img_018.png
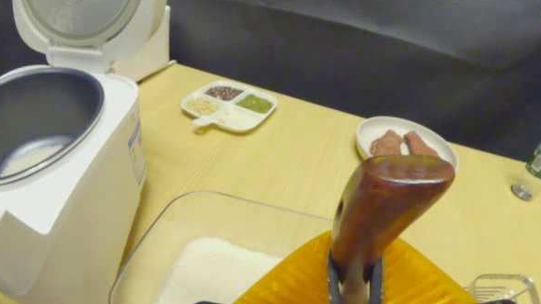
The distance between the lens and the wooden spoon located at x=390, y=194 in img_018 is 0.075 metres.
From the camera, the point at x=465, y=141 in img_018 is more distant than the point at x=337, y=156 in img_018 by 0.176 metres.
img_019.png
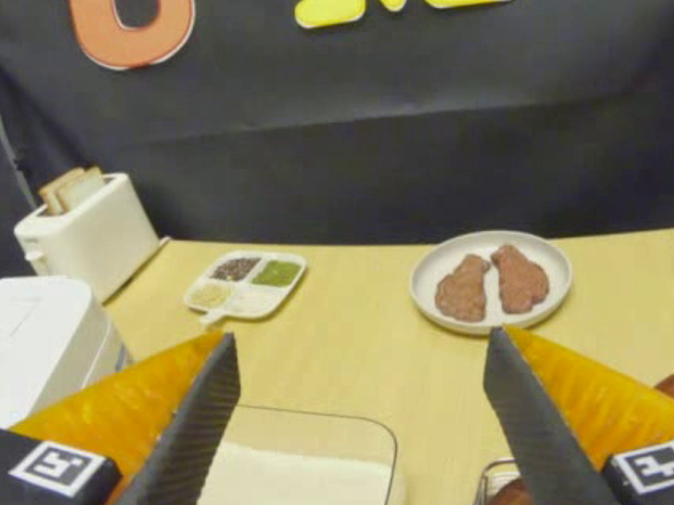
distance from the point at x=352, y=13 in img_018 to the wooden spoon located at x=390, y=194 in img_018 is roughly 0.652 metres
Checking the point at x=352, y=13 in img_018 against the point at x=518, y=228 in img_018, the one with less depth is the point at x=518, y=228 in img_018.
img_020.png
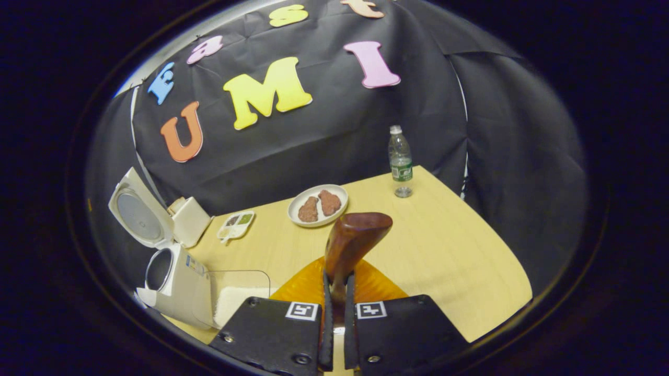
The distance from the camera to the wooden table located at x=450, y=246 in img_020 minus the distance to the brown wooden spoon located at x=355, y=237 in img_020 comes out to 0.191 metres.
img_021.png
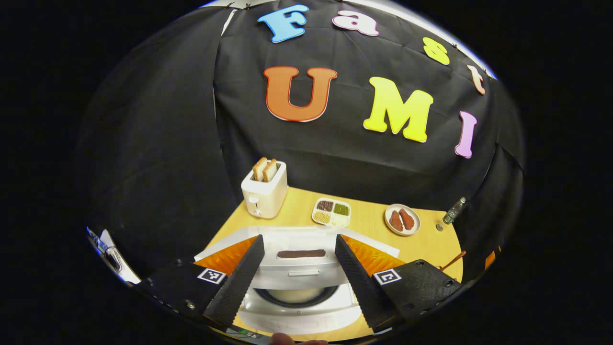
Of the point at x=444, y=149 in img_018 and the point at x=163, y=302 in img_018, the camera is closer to the point at x=163, y=302 in img_018.
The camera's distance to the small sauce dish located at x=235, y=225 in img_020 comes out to 0.551 metres.
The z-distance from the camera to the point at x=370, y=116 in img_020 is 0.618 metres.
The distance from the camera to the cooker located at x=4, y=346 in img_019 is 0.398 metres.
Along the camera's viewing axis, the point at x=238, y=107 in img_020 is 0.556 metres out.
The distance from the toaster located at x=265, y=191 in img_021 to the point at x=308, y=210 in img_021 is 0.220 metres.
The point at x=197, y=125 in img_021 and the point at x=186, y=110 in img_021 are 0.107 metres apart.
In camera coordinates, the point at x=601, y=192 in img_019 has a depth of 0.732 metres.
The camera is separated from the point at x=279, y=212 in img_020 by 0.582 metres.
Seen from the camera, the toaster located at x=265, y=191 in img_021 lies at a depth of 0.441 metres.
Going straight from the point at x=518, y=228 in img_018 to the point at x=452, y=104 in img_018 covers 0.410 metres.
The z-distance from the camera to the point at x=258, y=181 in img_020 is 0.701 metres.
